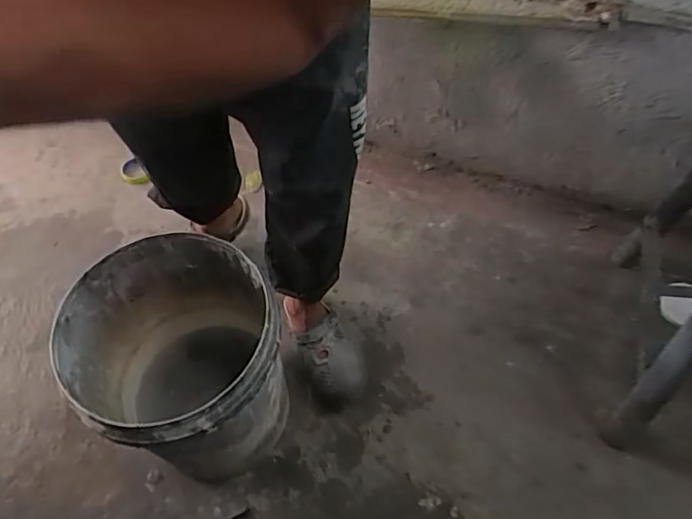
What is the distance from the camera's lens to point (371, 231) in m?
1.288

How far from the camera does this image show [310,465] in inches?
38.34

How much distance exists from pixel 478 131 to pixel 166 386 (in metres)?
0.919

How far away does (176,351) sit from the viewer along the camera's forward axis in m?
1.010

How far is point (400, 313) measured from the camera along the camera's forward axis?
1156mm

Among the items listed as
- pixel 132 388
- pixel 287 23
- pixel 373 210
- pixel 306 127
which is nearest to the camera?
pixel 287 23

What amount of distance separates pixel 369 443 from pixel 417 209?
589mm

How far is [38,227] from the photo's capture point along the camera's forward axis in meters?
1.334

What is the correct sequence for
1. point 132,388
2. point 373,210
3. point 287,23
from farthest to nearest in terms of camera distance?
point 373,210 > point 132,388 > point 287,23

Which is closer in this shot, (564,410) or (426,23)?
(564,410)

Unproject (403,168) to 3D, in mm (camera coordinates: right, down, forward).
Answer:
(151, -237, 1366)

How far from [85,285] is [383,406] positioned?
0.595 m

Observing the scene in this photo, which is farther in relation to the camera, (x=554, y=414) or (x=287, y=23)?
(x=554, y=414)

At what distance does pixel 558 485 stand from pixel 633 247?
509mm

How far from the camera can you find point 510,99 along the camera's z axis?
1178 mm

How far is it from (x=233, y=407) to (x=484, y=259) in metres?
0.764

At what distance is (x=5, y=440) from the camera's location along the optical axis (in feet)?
3.272

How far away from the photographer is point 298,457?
38.58 inches

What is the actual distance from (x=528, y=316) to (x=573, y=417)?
0.747 feet

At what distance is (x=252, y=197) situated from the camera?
1.359 metres

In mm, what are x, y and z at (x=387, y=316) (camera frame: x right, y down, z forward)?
(91, 124, 1147)

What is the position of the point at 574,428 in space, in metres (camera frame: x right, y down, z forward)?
(0.436, 0.322, 1.013)

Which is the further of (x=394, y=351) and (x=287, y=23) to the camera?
(x=394, y=351)
